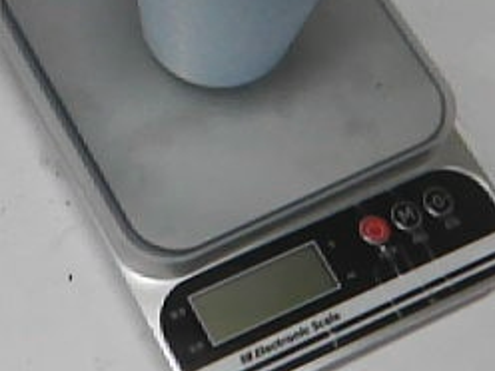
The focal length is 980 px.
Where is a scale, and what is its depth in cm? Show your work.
Location: (292, 218)
Endpoints: (89, 203), (410, 34)
Span in pixels = sqrt((410 - 89)**2 + (203 - 34)**2) = 363 px
Physical span ~ 14.3 cm
Depth = focal length * physical span / span in pixels = 980 * 14.3 / 363 = 38.6 cm
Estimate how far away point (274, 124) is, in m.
0.362
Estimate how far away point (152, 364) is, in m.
0.366
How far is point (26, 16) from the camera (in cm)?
36.7
